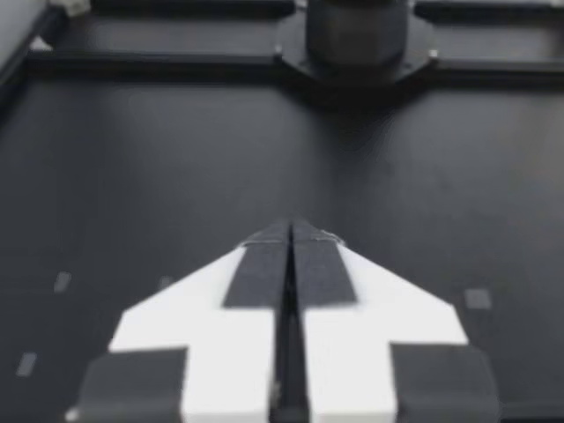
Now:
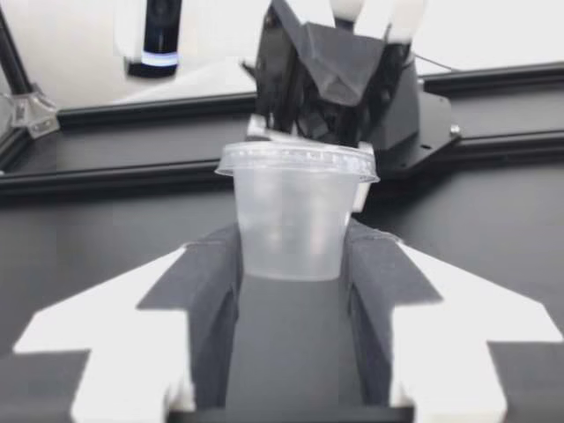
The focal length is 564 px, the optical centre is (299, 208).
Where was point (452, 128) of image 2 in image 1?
[431, 53]
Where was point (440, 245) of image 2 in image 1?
[408, 146]
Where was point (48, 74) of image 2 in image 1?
out of view
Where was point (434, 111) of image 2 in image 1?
[419, 33]
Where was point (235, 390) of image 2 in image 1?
[253, 234]
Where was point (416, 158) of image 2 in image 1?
[398, 75]
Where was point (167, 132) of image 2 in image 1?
[190, 25]
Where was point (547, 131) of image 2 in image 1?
[506, 63]
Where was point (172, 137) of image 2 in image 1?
[194, 30]
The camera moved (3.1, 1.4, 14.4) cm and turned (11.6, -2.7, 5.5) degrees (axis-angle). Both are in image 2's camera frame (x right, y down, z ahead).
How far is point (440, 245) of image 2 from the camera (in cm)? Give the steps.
Same point in image 1: (408, 146)
Lens distortion: small
With the camera's turn undone = (408, 146) rotated by (-11.6, 2.7, -5.5) degrees = (434, 249)
Parallax in x = 434 - 440 = -6 px, too small to triangulate
Depth by eye ≈ 44.7 cm
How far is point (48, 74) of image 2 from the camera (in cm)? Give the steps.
Same point in image 1: out of view, so can't triangulate
Depth by eye ≈ 89.8 cm
